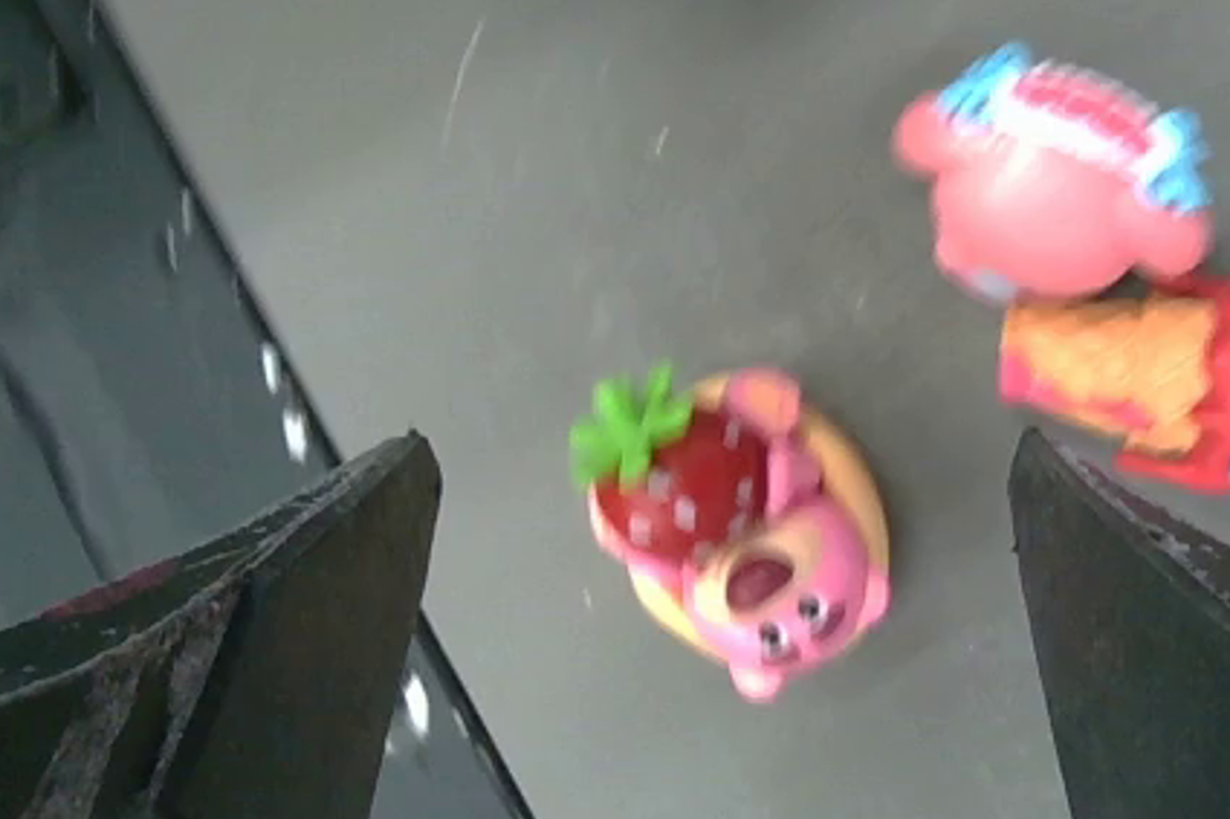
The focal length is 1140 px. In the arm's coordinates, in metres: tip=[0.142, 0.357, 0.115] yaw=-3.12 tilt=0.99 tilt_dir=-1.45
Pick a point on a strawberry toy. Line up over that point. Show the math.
Strawberry toy: at (667, 464)
Going straight down, the gripper lands at: (780, 452)
Offset right in the image ≈ -0.018 m
Offset up in the image ≈ -0.002 m
Image right, in the arm's axes = (cos(yaw), sin(yaw)) = (cos(-3.12), sin(-3.12)) = (-1.000, -0.022)
Image up, in the arm's axes = (-sin(yaw), cos(yaw)) = (0.022, -1.000)
Move = offset right × image right + offset up × image up = -0.018 × (-1.000, -0.022) + (-0.002) × (0.022, -1.000) = (0.018, 0.002) m
Target = tip + move = (0.142, 0.357) + (0.018, 0.002) = (0.160, 0.359) m
Length of the move = √(0.018² + 0.002²) = 0.018 m
Already lined up (within 0.02 m)? 0.018 < 0.02, so yes
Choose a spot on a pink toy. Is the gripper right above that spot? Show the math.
Pink toy: at (1072, 189)
Going straight down, the gripper lands at: (780, 452)
Offset right in the image ≈ 0.052 m
Offset up in the image ≈ 0.045 m
Image right, in the arm's axes = (cos(yaw), sin(yaw)) = (cos(-3.12), sin(-3.12)) = (-1.000, -0.022)
Image up, in the arm's axes = (-sin(yaw), cos(yaw)) = (0.022, -1.000)
Move = offset right × image right + offset up × image up = 0.052 × (-1.000, -0.022) + 0.045 × (0.022, -1.000) = (-0.051, -0.046) m
Target = tip + move = (0.142, 0.357) + (-0.051, -0.046) = (0.091, 0.311) m
Length of the move = √((-0.051)² + (-0.046)²) = 0.069 m
Lined up (within 0.02 m)? 0.069 ≥ 0.02, so no
